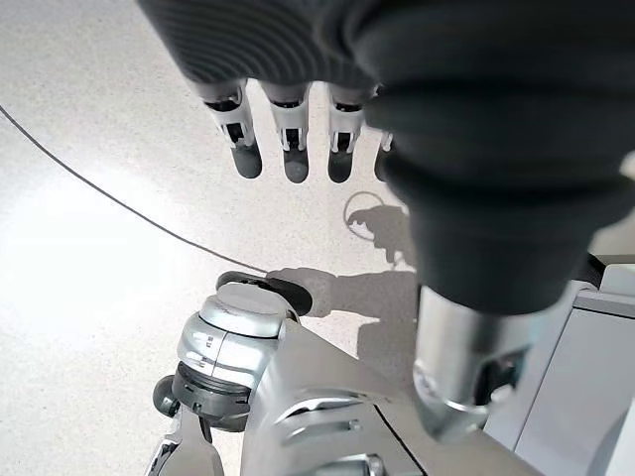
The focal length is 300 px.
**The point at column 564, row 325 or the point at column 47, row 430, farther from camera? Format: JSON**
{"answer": "point at column 564, row 325"}

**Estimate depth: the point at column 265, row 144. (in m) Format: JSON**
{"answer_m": 0.621}

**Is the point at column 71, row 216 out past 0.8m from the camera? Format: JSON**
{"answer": false}

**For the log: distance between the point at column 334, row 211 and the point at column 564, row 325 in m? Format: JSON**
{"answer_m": 0.498}

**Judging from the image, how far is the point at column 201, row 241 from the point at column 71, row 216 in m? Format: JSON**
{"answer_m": 0.213}

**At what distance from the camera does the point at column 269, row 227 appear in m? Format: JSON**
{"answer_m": 0.618}

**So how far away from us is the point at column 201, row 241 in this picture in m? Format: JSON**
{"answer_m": 0.583}

